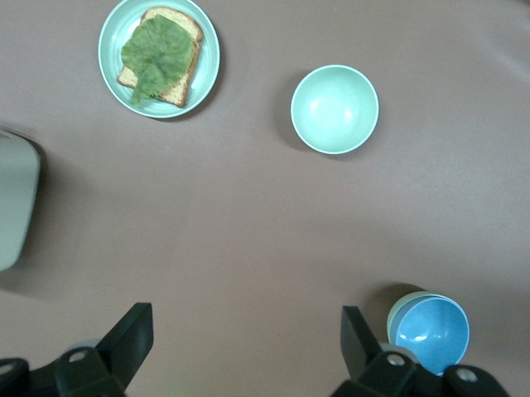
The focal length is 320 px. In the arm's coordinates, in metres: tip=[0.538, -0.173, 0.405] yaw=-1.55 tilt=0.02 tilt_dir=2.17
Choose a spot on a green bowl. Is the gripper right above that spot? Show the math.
Green bowl: at (334, 105)
Where the gripper would land: (266, 214)
Offset right in the image ~ 0.117 m
Offset up in the image ~ 0.184 m
Image right, in the arm's axes = (cos(yaw), sin(yaw)) = (cos(-1.55), sin(-1.55)) = (0.021, -1.000)
Image up, in the arm's axes = (-sin(yaw), cos(yaw)) = (1.000, 0.021)
Move = offset right * image right + offset up * image up = 0.117 * (0.021, -1.000) + 0.184 * (1.000, 0.021) = (0.186, -0.113) m
Goal = tip + move = (0.538, -0.173) + (0.186, -0.113) = (0.724, -0.286) m
Distance to move = sqrt(0.186**2 + (-0.113)**2) = 0.218 m
Lined up (within 0.02 m)? 0.218 >= 0.02, so no
